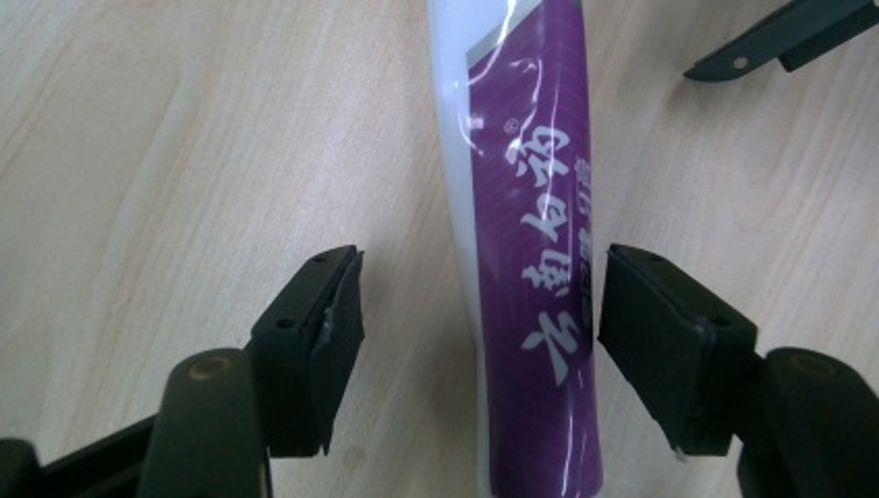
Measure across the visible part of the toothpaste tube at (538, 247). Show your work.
Physical size ~ 2.8 cm
Edges: (459, 252), (591, 244)
Size in the image = sqrt((591 - 459)**2 + (252 - 244)**2) = 132 px
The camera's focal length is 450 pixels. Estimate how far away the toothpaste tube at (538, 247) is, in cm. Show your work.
Depth = focal length * physical size / size in the image = 450 * 2.8 / 132 = 9.5 cm
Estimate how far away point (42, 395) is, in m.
0.114
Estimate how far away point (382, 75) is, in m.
0.121
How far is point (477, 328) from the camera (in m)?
0.091
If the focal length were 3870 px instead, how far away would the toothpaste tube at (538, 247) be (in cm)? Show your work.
Depth = focal length * physical size / size in the image = 3870 * 2.8 / 132 = 82.1 cm
